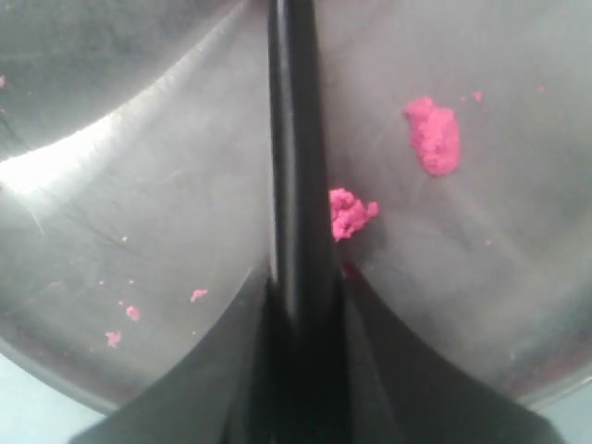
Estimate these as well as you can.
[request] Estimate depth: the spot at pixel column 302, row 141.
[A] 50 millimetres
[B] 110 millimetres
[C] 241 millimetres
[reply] B
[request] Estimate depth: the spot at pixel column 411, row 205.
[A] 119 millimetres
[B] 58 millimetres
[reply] A
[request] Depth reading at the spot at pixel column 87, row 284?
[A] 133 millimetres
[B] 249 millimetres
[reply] A
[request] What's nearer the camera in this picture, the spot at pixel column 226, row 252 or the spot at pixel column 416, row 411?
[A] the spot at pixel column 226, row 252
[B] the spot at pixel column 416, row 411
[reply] B
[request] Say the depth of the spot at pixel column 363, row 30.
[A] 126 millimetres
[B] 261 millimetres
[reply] A
